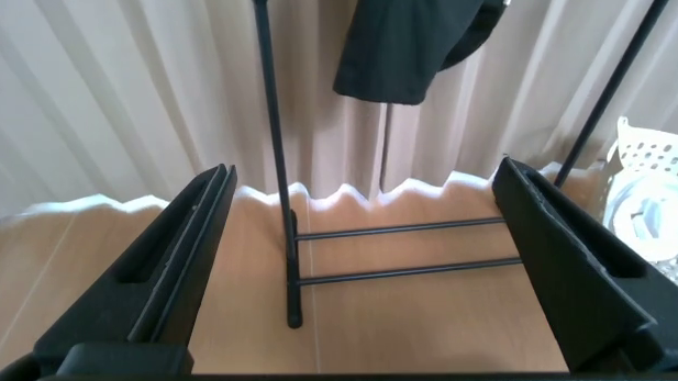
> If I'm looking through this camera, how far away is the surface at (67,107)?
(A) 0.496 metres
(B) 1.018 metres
B
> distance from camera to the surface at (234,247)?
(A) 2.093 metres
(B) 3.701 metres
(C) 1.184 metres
C
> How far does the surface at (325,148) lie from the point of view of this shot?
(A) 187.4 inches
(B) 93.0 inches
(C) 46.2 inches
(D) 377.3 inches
C
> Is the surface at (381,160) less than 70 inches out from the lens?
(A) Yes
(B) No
A
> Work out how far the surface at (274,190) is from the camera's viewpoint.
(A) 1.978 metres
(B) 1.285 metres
B
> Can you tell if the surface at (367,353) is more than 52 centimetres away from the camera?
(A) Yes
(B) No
A
